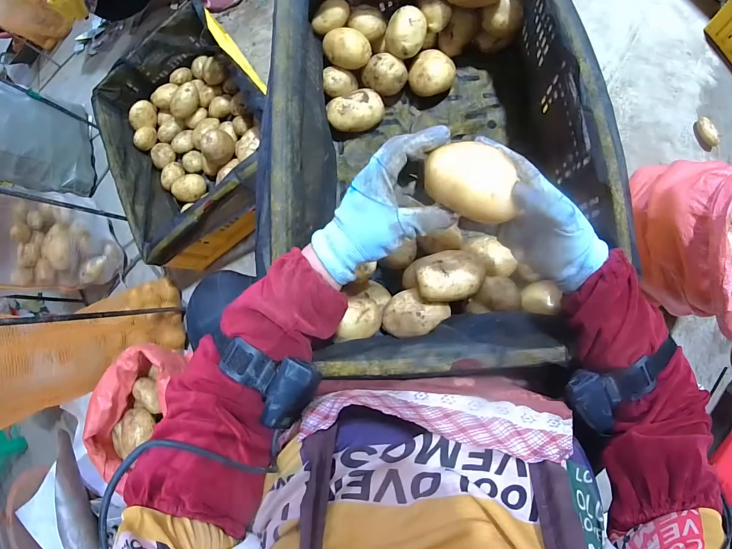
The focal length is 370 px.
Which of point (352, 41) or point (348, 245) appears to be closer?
point (348, 245)

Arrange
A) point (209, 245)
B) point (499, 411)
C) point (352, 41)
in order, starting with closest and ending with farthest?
point (499, 411), point (352, 41), point (209, 245)

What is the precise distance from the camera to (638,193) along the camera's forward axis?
55.1cm

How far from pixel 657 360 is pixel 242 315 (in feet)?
1.288

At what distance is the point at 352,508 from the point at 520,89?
1.995 ft

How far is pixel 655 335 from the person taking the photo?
0.867 feet

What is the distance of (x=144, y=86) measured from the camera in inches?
33.07

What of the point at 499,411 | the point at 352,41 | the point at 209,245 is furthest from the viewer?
the point at 209,245

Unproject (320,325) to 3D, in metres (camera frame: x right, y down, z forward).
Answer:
(-0.041, 0.047, 0.333)

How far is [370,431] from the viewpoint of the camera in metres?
0.273

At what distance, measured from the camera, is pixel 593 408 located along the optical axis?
0.289 metres

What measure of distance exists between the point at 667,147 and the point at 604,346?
80.7cm

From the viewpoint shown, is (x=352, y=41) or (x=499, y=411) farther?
(x=352, y=41)

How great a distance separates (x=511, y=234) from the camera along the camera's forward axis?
0.346 meters

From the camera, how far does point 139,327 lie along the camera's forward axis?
82.6 centimetres

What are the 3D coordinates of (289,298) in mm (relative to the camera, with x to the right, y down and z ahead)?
(-67, 21, 318)

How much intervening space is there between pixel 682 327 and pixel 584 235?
0.730m

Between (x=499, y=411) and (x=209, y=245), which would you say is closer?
(x=499, y=411)

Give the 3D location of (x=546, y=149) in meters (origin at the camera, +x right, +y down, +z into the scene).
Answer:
(0.275, -0.187, 0.494)

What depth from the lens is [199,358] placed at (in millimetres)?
321

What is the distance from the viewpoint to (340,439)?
264mm

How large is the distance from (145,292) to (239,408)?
68.3 centimetres

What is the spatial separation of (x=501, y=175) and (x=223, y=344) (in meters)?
0.287
